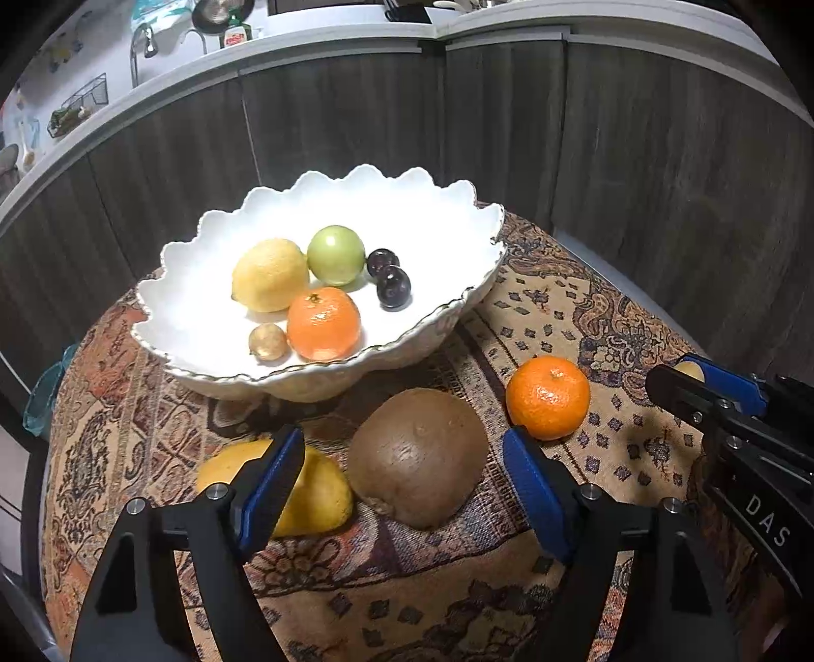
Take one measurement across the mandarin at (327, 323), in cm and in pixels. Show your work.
True span ≈ 4.5 cm
Edge pixels: (286, 330), (360, 319)
Apparent span = √((360 - 286)² + (330 - 319)²) = 75 px
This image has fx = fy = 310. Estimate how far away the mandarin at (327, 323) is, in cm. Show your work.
Depth = focal length · true span / apparent span = 310 · 4.5 / 75 = 18.6 cm
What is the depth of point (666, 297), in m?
0.28
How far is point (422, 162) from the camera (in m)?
0.67
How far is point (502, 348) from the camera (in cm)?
20.1
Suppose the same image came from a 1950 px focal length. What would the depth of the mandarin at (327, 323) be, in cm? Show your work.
Depth = focal length · true span / apparent span = 1950 · 4.5 / 75 = 117.0 cm
